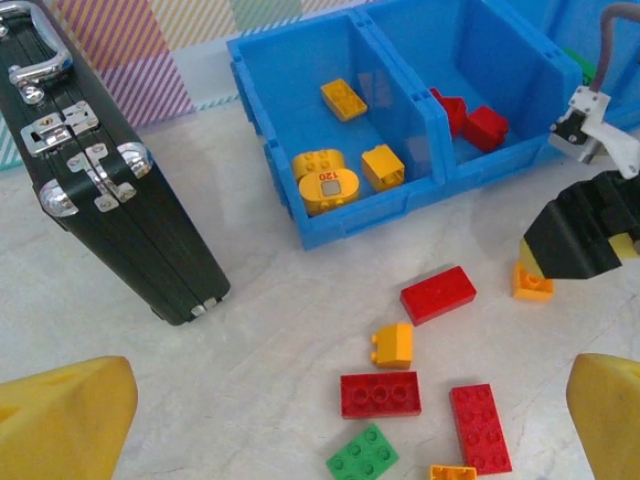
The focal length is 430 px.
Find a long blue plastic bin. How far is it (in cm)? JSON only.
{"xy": [469, 38], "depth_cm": 54.8}
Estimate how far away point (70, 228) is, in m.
0.256
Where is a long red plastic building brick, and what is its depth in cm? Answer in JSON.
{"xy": [479, 429], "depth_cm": 33.5}
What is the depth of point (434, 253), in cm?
44.5
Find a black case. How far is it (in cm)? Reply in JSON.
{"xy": [99, 182], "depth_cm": 24.4}
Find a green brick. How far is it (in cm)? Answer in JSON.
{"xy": [369, 455], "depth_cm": 32.8}
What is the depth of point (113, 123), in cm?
26.6
